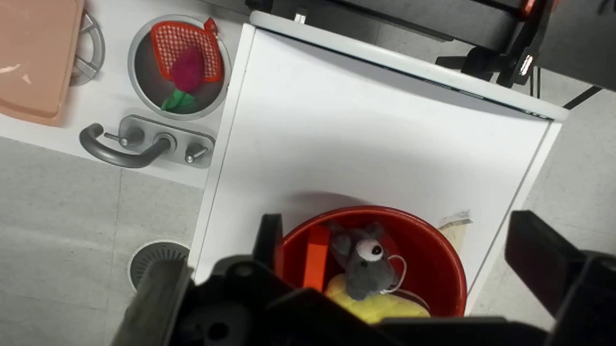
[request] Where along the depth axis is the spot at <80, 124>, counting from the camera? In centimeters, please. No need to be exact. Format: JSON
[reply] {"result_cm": 70}
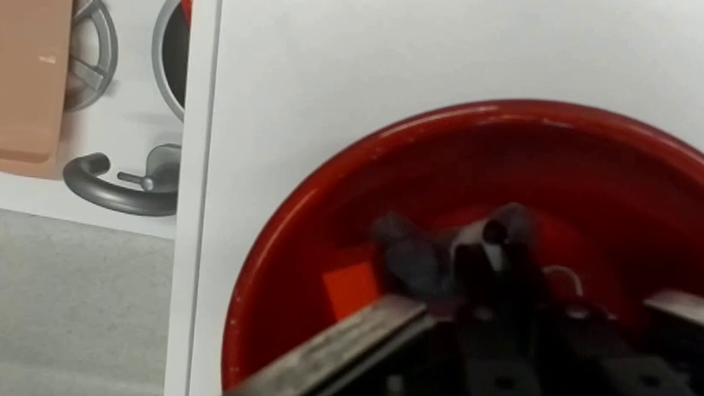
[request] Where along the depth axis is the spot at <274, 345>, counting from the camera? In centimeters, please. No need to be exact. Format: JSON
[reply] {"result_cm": 19}
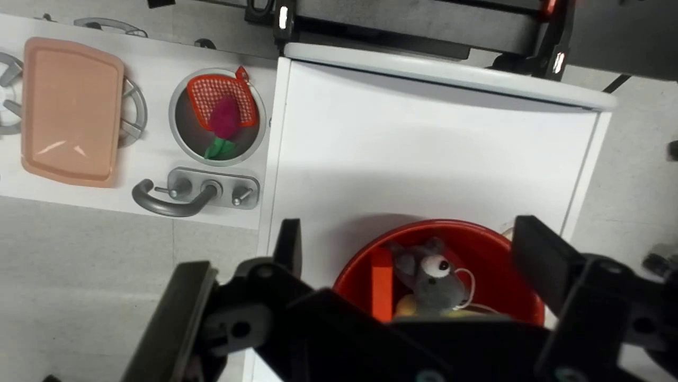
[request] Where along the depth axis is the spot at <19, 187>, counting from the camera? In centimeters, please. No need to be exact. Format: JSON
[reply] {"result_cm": 67}
